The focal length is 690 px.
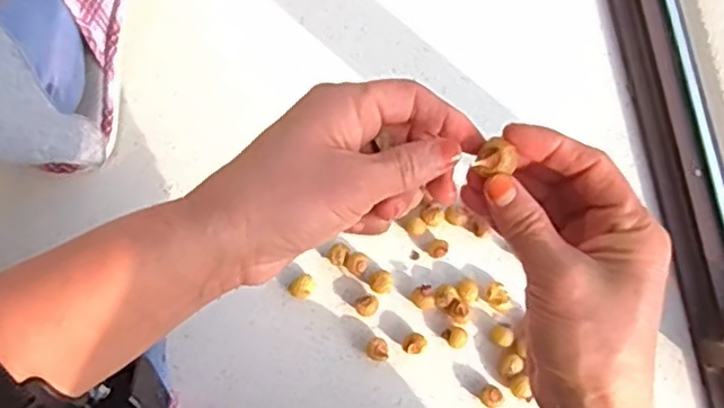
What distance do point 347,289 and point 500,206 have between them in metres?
0.293

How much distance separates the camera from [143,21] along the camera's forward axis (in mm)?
631

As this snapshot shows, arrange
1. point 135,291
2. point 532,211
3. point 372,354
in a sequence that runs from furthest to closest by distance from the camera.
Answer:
point 372,354, point 532,211, point 135,291

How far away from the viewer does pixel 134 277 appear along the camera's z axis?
0.908 ft

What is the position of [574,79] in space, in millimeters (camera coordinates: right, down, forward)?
(202, -118, 652)

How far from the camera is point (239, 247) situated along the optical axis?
285 millimetres

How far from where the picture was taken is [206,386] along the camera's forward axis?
577 millimetres

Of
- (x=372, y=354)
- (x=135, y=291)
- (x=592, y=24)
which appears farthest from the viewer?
(x=592, y=24)

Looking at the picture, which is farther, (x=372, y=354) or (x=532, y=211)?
(x=372, y=354)

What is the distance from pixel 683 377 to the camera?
56.5 cm

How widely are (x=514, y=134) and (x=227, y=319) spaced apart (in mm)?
353

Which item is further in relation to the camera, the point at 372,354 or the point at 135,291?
the point at 372,354

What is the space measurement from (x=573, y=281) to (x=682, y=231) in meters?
0.344

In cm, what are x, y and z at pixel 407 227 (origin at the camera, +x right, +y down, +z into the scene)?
(4.0, 2.0, 59.8)

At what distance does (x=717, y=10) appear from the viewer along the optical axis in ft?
2.178

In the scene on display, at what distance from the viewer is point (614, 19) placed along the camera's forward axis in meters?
0.648

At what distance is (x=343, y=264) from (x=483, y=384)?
0.499 ft

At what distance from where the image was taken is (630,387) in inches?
11.20

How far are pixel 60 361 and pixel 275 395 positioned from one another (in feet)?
1.028

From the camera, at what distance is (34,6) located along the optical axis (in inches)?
22.32

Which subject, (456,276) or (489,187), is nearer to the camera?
(489,187)

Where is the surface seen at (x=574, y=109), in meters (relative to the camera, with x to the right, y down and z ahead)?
(0.200, -0.089, 0.647)

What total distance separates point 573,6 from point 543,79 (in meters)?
0.077
